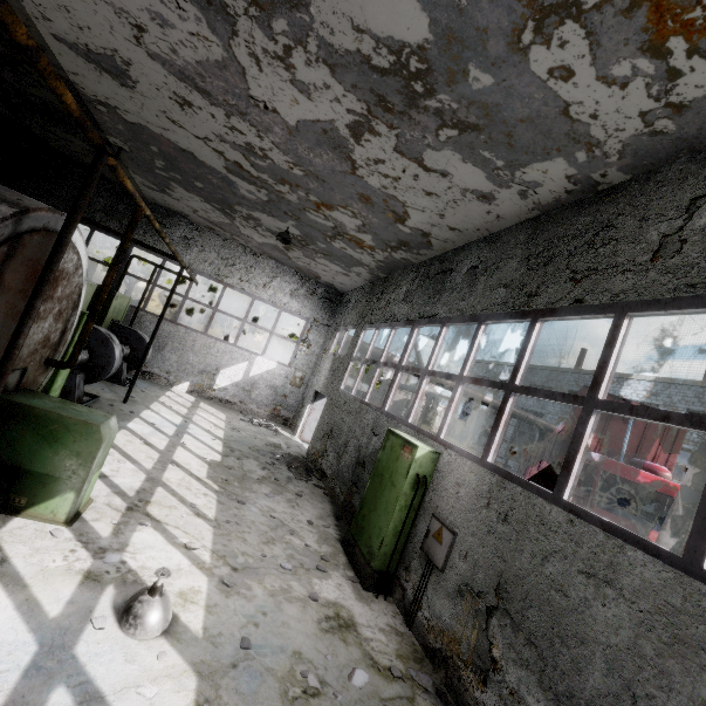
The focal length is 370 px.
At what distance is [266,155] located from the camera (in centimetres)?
806

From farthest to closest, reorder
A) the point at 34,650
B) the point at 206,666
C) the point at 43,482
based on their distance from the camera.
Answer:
the point at 43,482 > the point at 206,666 > the point at 34,650

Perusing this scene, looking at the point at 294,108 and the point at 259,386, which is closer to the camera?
the point at 294,108

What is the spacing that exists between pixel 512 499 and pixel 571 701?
1886 mm

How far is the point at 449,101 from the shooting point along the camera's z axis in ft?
16.1

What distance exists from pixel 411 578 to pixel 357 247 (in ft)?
28.7

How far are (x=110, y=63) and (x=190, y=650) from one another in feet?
30.8

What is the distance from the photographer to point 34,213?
14.0 feet

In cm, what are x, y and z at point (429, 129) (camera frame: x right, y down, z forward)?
(111, -327, 552)

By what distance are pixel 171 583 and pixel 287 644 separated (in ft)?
5.13

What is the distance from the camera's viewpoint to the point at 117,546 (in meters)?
4.79

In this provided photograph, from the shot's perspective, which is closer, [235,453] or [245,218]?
[235,453]

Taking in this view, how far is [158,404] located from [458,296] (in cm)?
1029

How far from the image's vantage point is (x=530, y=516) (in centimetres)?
439

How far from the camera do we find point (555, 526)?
4075 mm

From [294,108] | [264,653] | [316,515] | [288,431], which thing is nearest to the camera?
[264,653]

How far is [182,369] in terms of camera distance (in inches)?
635

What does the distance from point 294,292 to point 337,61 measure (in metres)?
12.8

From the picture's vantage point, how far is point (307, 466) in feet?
37.4

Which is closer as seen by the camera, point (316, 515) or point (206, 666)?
point (206, 666)

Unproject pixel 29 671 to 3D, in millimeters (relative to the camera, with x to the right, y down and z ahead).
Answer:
(-2560, 2523, 2941)

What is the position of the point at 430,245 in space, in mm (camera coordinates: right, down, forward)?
(1908, -2660, 9292)

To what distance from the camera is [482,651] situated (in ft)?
14.0
